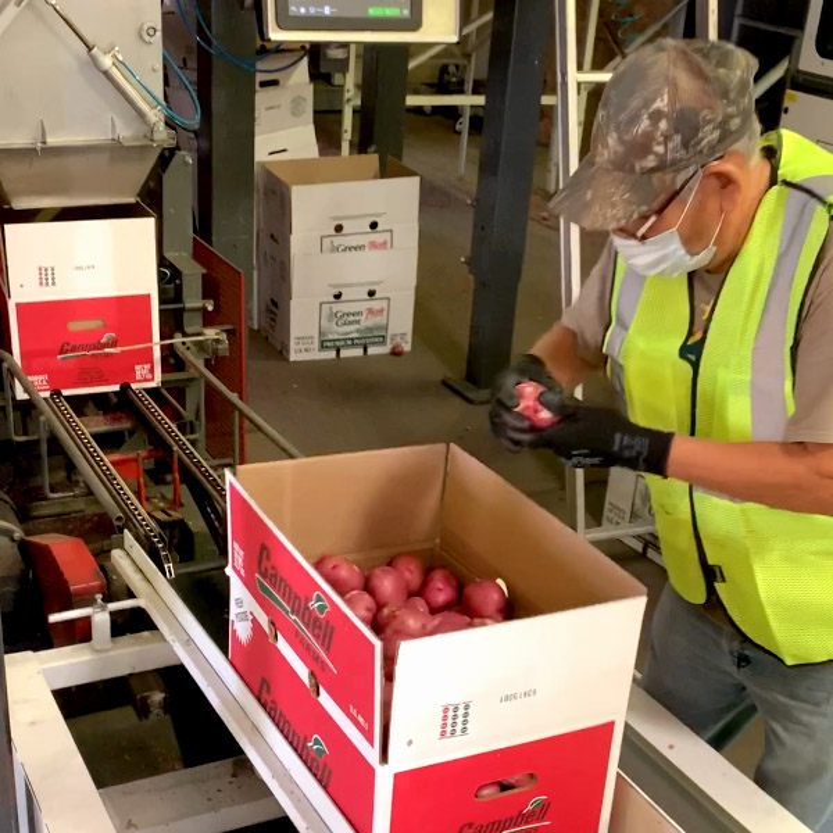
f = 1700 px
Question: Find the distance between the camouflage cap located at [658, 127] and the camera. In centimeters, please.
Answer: 191.6 centimeters

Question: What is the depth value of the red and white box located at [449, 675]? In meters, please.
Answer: 1.687 meters

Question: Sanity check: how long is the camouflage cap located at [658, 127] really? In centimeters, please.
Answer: 27.0 centimeters

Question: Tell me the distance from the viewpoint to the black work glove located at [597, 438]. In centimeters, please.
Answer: 198.0 centimeters

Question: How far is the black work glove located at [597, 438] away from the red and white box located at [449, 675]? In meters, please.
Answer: 0.414 meters

